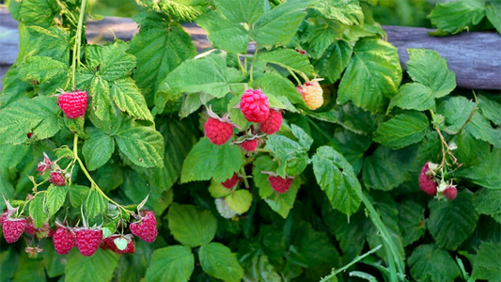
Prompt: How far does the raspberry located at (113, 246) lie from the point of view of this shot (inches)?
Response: 17.7

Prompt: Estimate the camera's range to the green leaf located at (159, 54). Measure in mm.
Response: 473

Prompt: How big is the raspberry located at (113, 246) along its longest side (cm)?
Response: 2.4

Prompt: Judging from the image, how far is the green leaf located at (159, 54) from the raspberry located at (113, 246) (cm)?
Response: 14.9

